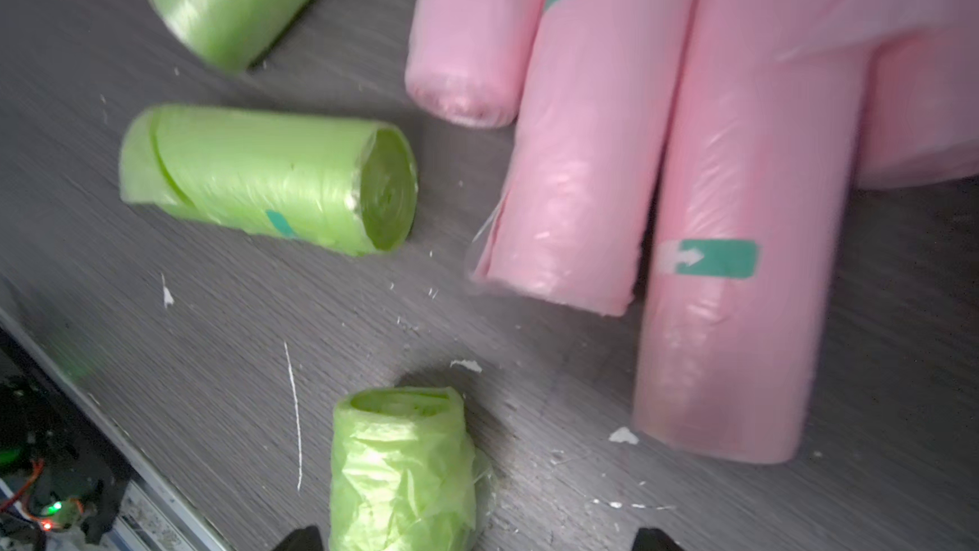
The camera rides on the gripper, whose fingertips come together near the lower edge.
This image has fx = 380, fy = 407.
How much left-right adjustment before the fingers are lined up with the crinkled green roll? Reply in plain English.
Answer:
From here, 3.3cm to the left.
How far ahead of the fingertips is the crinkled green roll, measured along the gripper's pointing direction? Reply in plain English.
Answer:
3.5cm ahead.
